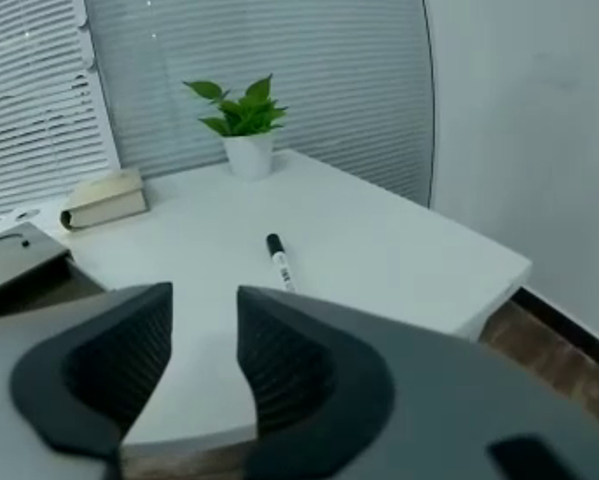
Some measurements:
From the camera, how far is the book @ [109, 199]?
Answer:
36.7cm.
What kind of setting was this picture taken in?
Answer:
It was taken indoors, in a room with window blinds and a pale wall.
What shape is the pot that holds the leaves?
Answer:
It is roughly cylindrical, narrowing a little toward the bottom.
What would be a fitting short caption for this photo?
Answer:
Robot gripper reaching over a white desk
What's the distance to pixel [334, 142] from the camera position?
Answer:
77.1cm.
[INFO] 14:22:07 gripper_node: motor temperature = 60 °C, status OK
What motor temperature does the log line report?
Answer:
60 °C
